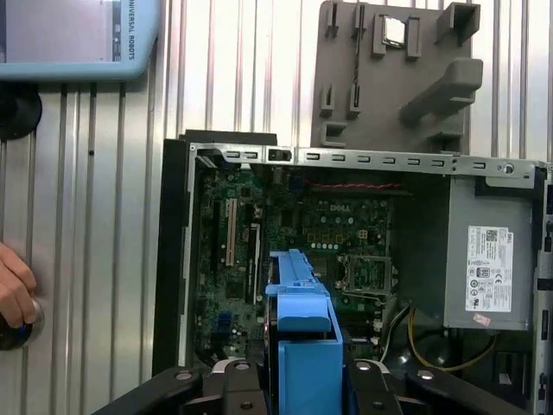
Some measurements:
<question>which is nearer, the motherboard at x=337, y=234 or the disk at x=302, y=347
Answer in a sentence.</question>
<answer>Of the motherboard at x=337, y=234 and the disk at x=302, y=347, the one in front from the camera's view is the disk.</answer>
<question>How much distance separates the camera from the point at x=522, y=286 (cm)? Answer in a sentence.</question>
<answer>From the viewpoint of this photo, the point at x=522, y=286 is 31.1 cm away.</answer>
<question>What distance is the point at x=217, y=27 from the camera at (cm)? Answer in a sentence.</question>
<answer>The estimated depth of the point at x=217, y=27 from the camera is 47.2 cm.</answer>
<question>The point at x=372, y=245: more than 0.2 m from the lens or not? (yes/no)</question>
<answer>yes</answer>
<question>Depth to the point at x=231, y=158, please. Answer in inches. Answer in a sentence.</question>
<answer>The point at x=231, y=158 has a depth from the camera of 11.5 in.</answer>
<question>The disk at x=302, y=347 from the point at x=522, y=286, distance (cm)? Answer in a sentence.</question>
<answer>The actual distance between the disk at x=302, y=347 and the point at x=522, y=286 is close to 29.3 cm.</answer>
